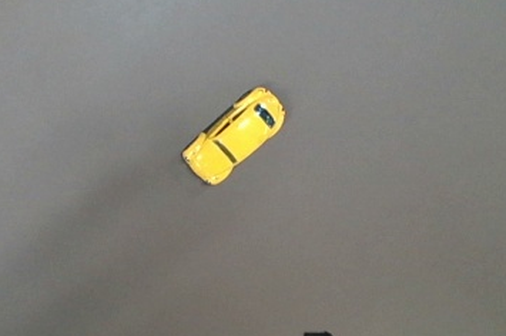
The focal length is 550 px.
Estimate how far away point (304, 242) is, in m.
0.576
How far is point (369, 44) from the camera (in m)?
0.538
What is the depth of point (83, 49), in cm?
52.8
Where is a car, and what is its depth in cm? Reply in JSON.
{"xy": [234, 138], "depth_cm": 52.0}
